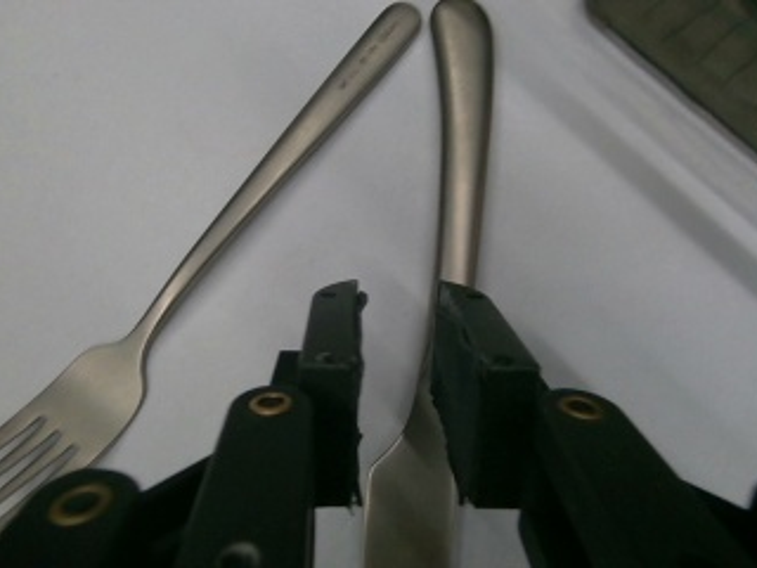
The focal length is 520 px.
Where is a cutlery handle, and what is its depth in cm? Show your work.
Position in the image: (462, 29)
Edge pixels: (444, 143), (489, 142)
Span in pixels = √((489 - 444)² + (143 - 142)²) = 45 px
True span ≈ 1.3 cm
Depth = focal length × true span / span in pixels = 520 × 1.3 / 45 = 15.0 cm
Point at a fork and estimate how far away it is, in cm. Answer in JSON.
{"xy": [67, 424], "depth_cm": 13.1}
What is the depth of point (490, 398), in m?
0.071
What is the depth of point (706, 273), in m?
0.133
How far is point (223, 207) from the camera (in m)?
0.145
